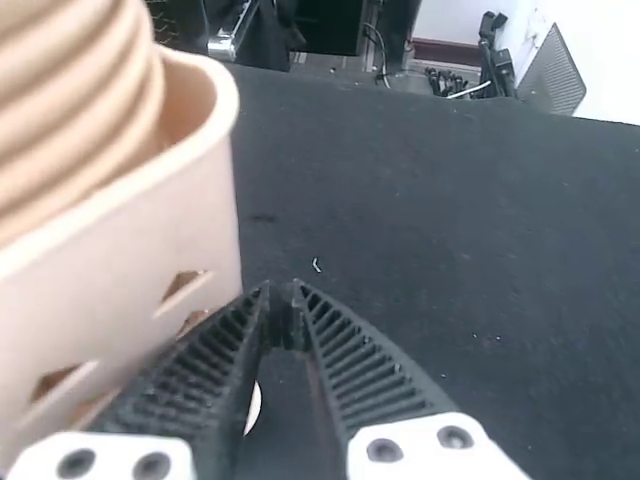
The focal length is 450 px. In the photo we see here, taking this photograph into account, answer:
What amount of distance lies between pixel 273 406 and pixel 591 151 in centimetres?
26.6

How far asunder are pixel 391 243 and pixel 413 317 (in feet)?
0.148

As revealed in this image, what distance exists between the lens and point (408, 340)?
0.221 metres

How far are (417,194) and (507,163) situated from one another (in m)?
0.069

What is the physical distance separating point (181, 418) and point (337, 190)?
0.205 meters

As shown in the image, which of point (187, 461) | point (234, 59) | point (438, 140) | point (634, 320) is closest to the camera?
point (187, 461)

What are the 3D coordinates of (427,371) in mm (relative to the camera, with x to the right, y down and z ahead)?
(53, 65, 212)

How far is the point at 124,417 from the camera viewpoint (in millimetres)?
80

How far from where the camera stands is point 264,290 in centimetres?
12.7

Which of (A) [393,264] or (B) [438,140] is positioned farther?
(B) [438,140]

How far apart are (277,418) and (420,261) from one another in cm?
11.1

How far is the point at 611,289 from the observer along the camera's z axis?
0.805 feet

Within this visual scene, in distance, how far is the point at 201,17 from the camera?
50.2 cm

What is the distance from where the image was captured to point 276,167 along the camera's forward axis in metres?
0.283

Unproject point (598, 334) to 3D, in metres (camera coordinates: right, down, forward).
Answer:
(0.143, 0.051, 0.229)

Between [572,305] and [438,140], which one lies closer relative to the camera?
[572,305]

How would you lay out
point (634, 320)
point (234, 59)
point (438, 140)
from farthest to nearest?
point (234, 59) > point (438, 140) > point (634, 320)

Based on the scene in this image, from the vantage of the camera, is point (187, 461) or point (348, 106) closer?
point (187, 461)

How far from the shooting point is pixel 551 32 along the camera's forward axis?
1080 mm

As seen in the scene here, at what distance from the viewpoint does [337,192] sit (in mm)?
274

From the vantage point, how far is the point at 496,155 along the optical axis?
30.0cm

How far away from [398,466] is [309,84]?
297 millimetres

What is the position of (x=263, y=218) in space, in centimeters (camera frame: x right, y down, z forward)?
(-2.9, -0.8, 26.0)
